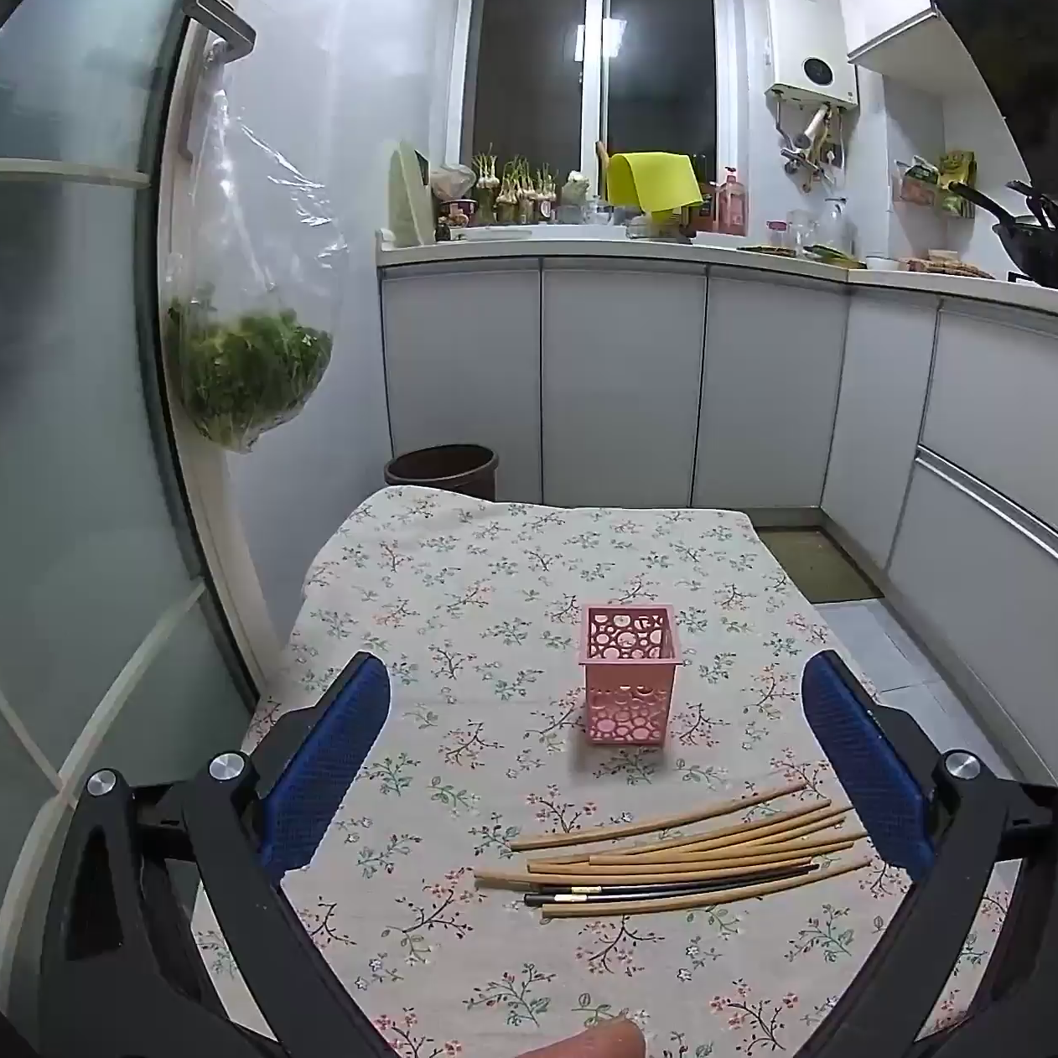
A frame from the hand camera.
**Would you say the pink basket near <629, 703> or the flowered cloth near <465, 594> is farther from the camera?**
The flowered cloth, I'd say.

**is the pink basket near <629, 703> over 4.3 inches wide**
No.

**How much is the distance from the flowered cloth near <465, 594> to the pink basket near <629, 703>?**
Around 28.6 centimeters.

